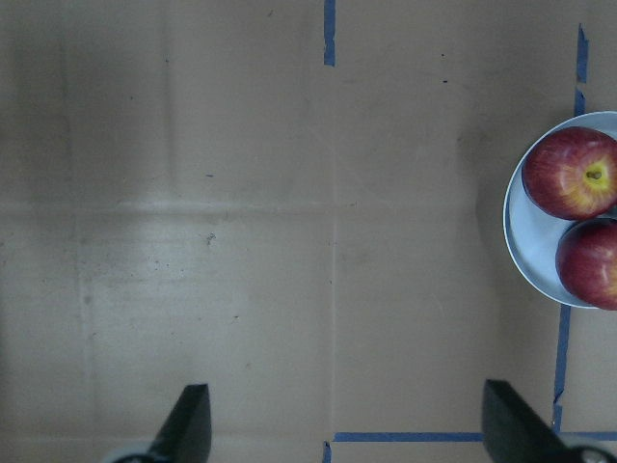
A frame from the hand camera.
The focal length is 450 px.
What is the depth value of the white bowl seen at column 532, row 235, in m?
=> Its depth is about 0.427 meters.
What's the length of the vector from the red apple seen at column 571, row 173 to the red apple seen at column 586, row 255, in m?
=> Looks like 0.077 meters.
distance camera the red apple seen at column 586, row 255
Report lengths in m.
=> About 0.383 meters from the camera.
